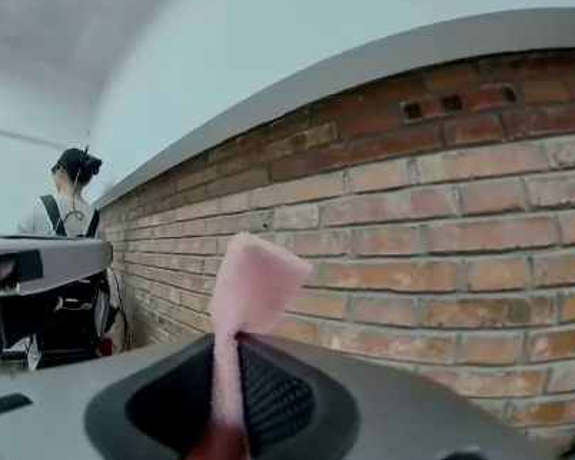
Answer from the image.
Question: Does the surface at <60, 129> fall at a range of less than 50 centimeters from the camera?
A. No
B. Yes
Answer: A

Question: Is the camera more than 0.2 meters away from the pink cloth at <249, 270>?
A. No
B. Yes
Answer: A

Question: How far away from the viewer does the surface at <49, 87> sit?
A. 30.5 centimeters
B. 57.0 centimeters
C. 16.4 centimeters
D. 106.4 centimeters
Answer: D

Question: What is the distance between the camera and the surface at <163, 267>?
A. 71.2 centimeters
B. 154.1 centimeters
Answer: A

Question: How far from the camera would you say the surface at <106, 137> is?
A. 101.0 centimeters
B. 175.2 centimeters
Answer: A

